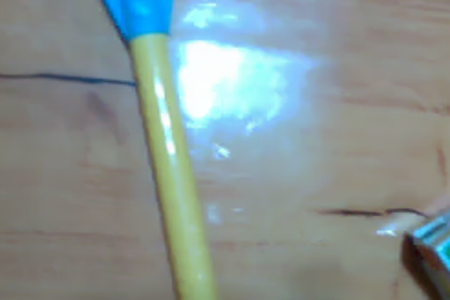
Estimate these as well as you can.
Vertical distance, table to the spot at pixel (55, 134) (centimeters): 0.0
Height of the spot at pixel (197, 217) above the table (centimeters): 1.9
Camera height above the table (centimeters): 43.9
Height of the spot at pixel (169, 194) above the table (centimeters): 2.2
